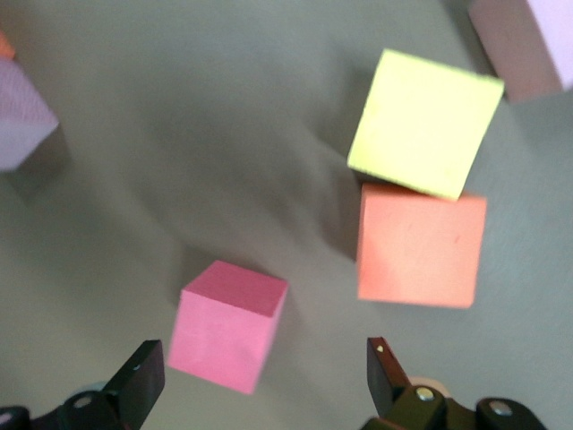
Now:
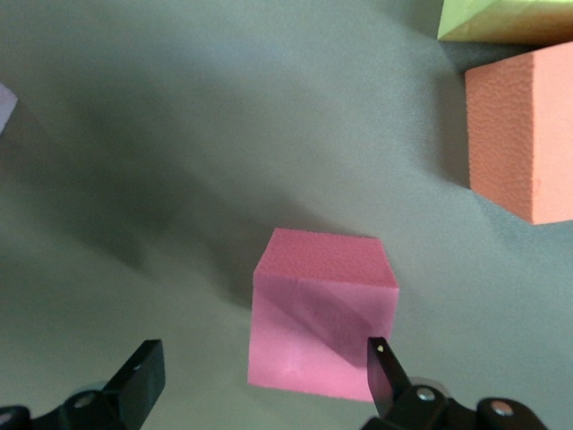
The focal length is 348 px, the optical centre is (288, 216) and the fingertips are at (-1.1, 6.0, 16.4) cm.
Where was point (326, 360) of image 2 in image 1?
[220, 357]
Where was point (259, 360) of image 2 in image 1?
[178, 350]
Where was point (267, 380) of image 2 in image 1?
[180, 364]
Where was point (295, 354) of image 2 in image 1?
[201, 350]
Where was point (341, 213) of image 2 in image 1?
[268, 260]
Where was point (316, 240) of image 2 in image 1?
[240, 274]
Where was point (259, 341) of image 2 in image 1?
[179, 337]
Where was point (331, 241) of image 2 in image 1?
[250, 277]
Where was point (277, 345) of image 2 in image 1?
[191, 341]
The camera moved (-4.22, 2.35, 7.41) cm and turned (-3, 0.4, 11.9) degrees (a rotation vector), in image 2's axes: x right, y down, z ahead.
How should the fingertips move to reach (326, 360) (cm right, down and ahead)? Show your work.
Same point in image 1: (220, 357)
Lens distortion: small
Without the rotation = (220, 357) rotated by (3, -0.4, -11.9) degrees = (247, 347)
Disparity in x = 247 - 326 = -79 px
Pixels from centre = 247 - 288 = -41 px
Depth = (focal length * move right - pixels from centre * move ahead) / disparity = (348 * (-4.22) - (-41) * 7.41) / (-79) = (-1468.56 - (-303.81)) / (-79) = -1164.75 / (-79) = 14.7 cm
Right of the camera = (x - centre x) * depth / focal length = (326 - 288) * 14.7 / 348 = 1.6 cm
Down from the camera = (y - centre y) * depth / focal length = (360 - 216) * 14.7 / 348 = 6.1 cm
From the fingertips = (right, down, depth) - fingertips = (1.6, 6.1, 14.7) - (-1.1, 6.0, 16.4) = (2.7, 0.1, -1.7) cm
Between the fingers? maybe
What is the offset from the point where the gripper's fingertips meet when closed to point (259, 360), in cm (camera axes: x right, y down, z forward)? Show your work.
Same point in image 1: (178, 350)
Lens distortion: small
Without the rotation = (178, 350) rotated by (3, -0.4, -11.9) degrees = (205, 349)
Disparity in x = 205 - 259 = -54 px
Pixels from centre = 205 - 288 = -83 px
Depth = (focal length * move right - pixels from centre * move ahead) / disparity = (348 * (-4.22) - (-83) * 7.41) / (-54) = (-1468.56 - (-615.03)) / (-54) = -853.53 / (-54) = 15.8 cm
Right of the camera = (x - centre x) * depth / focal length = (259 - 288) * 15.8 / 348 = -1.3 cm
Down from the camera = (y - centre y) * depth / focal length = (360 - 216) * 15.8 / 348 = 6.5 cm
From the fingertips = (right, down, depth) - fingertips = (-1.3, 6.5, 15.8) - (-1.1, 6.0, 16.4) = (-0.2, 0.5, -0.6) cm
Between the fingers? yes
